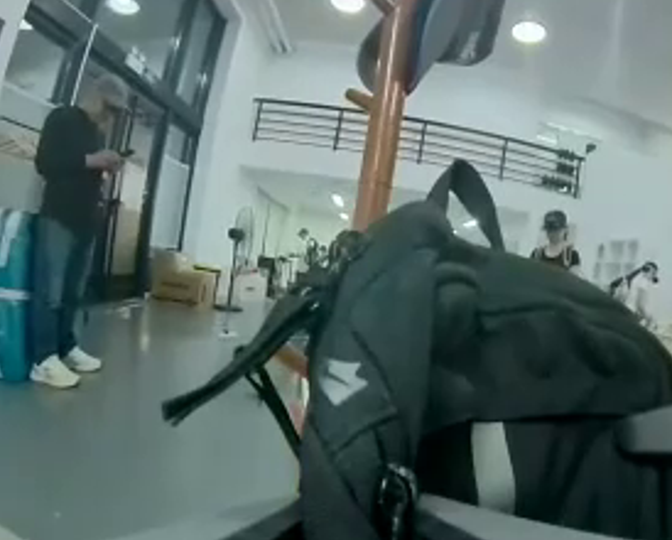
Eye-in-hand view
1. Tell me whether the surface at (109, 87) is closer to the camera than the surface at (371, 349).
no
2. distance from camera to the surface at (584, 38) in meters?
approximately 4.25 m
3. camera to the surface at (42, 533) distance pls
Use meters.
approximately 0.75 m
